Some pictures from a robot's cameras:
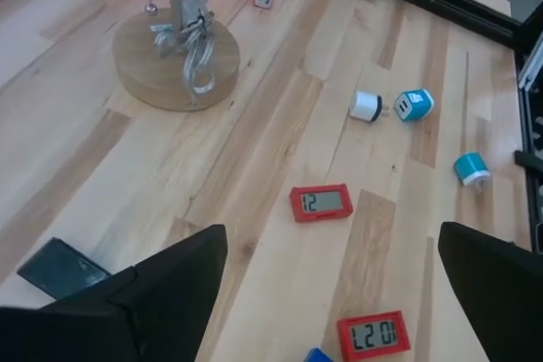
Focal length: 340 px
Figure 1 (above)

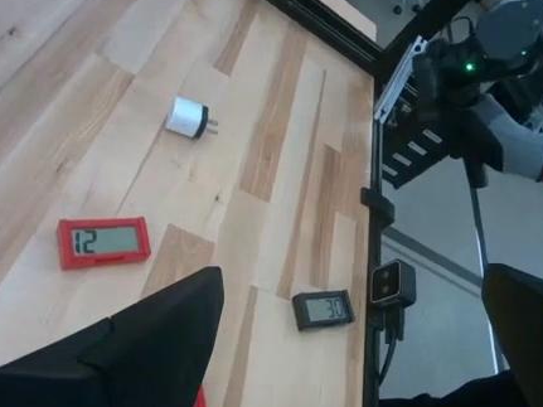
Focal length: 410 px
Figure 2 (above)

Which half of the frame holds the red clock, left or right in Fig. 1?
right
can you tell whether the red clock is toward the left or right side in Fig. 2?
left
